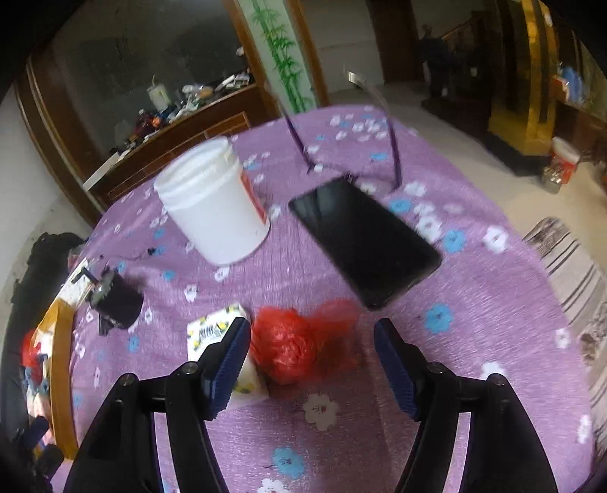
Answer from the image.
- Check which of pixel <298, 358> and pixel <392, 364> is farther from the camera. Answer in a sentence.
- Pixel <298, 358> lies farther out.
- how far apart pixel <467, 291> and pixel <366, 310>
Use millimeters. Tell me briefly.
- Estimated: 80 millimetres.
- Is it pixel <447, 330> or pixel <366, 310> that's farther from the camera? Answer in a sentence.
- I'd go with pixel <366, 310>.
